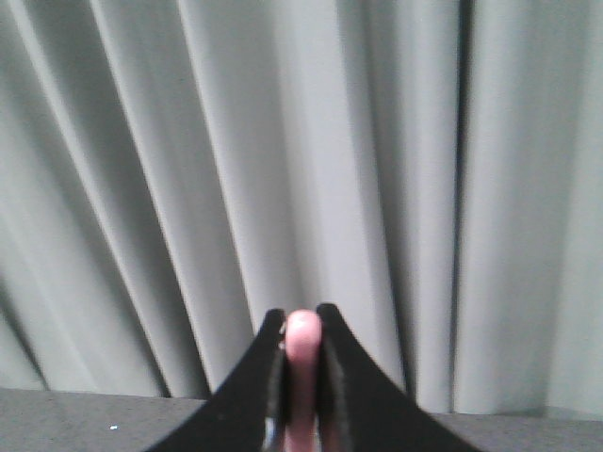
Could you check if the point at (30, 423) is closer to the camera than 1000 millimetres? Yes
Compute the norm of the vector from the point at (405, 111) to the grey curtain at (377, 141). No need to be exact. 50 millimetres
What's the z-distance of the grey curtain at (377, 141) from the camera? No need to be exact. 488 millimetres
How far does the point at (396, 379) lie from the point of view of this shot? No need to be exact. 581 millimetres
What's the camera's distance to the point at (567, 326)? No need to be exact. 543 millimetres
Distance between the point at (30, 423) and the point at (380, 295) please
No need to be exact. 534 millimetres
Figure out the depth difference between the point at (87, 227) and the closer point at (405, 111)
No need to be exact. 141 millimetres
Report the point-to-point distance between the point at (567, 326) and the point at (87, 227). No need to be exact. 592 millimetres
